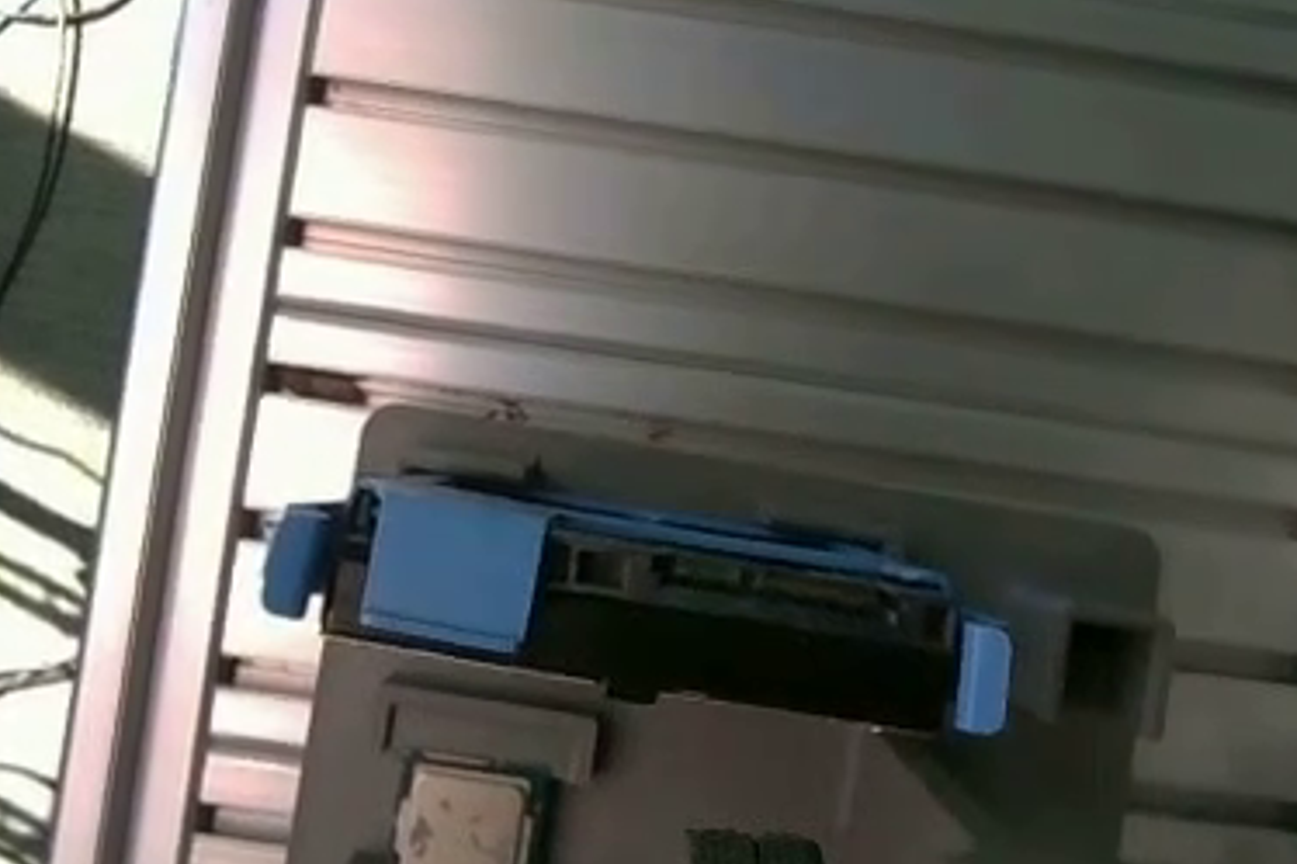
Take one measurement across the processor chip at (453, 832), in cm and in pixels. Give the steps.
Real size ≈ 3.4 cm
Opposite edges: (395, 824), (529, 843)
Size in pixels = √((529 − 395)² + (843 − 824)²) = 135 px
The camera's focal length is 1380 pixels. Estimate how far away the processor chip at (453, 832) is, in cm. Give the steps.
Depth = focal length × real size ÷ size in pixels = 1380 × 3.4 ÷ 135 = 34.8 cm
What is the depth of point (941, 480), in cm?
37.7
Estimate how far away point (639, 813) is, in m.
0.36
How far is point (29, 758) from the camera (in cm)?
119.5
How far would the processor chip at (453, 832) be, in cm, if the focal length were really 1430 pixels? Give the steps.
Depth = focal length × real size ÷ size in pixels = 1430 × 3.4 ÷ 135 = 36.0 cm
